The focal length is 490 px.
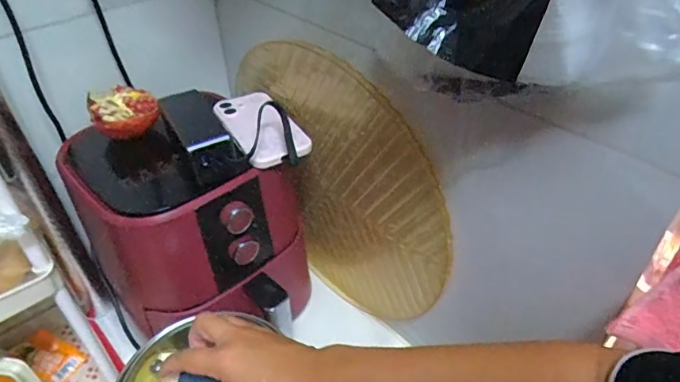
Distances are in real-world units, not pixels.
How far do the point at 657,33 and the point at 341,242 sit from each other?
19.71 inches

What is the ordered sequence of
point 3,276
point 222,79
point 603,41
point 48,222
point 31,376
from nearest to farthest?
point 603,41
point 3,276
point 31,376
point 48,222
point 222,79

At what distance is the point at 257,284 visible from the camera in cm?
60.1

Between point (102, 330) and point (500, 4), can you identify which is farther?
point (102, 330)

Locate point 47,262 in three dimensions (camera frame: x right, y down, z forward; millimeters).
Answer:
(-290, 71, 484)

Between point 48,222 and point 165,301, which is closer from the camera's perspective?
point 165,301

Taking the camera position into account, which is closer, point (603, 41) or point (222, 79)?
point (603, 41)

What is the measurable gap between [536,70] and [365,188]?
31.0 cm

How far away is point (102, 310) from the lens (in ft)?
2.57

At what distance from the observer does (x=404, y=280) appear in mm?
631

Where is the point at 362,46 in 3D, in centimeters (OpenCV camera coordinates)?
(2.4, -15.1, 50.9)

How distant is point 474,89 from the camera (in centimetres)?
36.4

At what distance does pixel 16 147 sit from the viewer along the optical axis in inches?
23.14

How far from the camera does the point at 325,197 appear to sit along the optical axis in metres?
0.69

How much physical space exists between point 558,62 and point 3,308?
1.723 ft

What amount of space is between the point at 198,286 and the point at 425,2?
419 mm

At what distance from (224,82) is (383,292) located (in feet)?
1.30

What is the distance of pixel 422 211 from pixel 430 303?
0.469 ft

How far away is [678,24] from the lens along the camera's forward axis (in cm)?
27.4

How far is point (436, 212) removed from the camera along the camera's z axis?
1.732 feet

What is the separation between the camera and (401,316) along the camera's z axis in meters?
0.67

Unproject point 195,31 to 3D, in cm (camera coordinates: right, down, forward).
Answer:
(-20.8, -23.0, 70.3)

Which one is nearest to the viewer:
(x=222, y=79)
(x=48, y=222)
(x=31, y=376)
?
(x=31, y=376)
